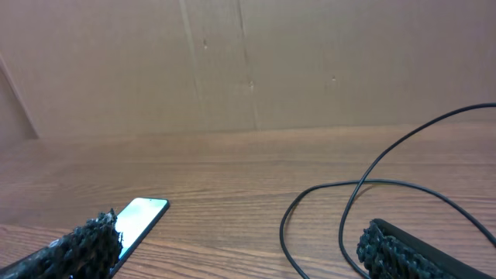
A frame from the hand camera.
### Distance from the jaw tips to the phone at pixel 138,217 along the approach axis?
9.3 in forward.

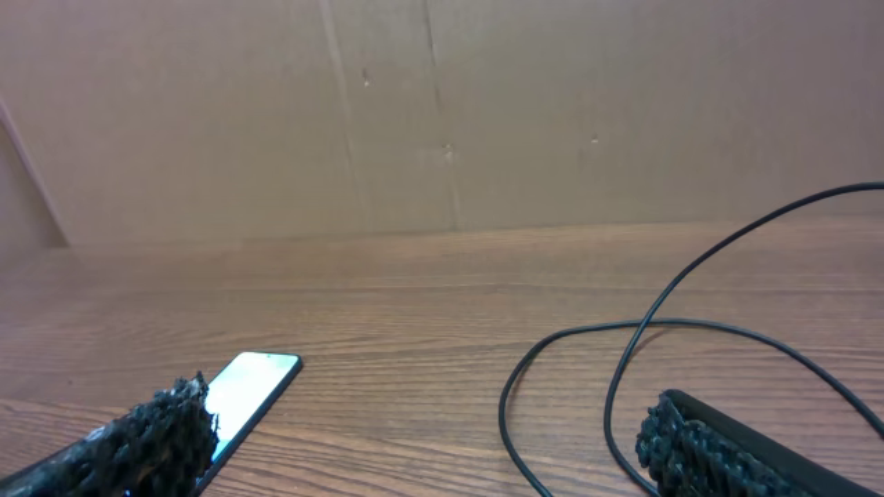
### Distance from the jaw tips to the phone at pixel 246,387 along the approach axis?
9.3 in forward.

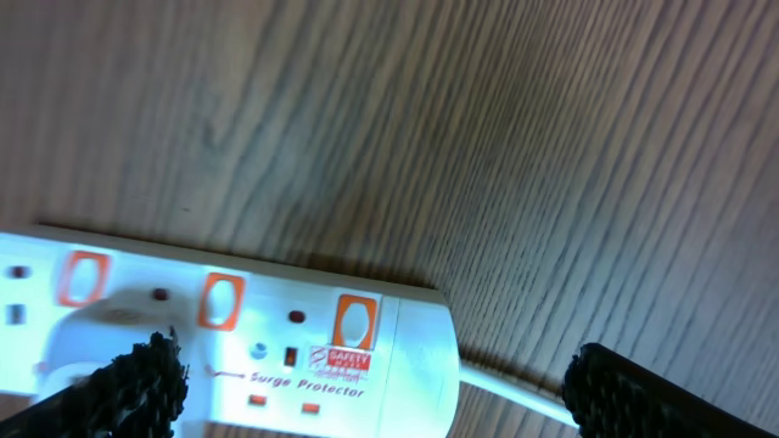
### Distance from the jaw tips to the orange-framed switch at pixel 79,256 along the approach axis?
2.4 in forward.

